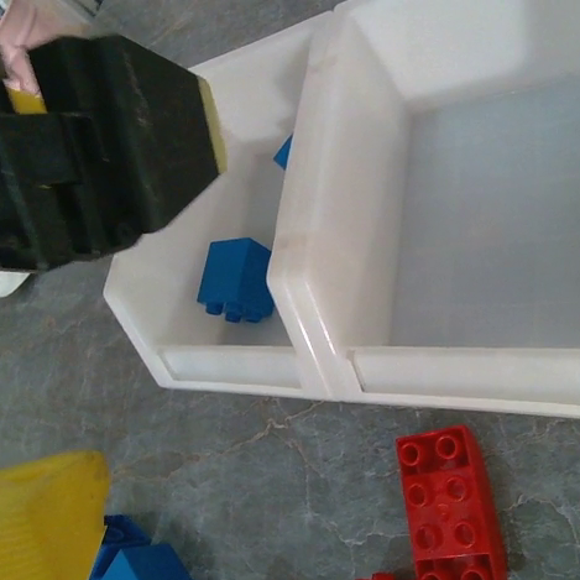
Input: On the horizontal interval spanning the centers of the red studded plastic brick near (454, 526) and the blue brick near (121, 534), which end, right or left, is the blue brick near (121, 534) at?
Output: left
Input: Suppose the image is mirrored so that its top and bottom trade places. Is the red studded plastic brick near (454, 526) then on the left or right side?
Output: right
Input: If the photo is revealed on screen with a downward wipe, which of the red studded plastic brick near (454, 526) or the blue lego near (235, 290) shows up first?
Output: the blue lego
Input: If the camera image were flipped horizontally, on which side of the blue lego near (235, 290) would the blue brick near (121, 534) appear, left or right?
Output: right
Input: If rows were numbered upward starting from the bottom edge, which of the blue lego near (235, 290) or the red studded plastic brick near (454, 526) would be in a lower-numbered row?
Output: the red studded plastic brick
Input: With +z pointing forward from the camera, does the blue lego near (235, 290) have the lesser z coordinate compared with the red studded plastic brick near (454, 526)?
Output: no
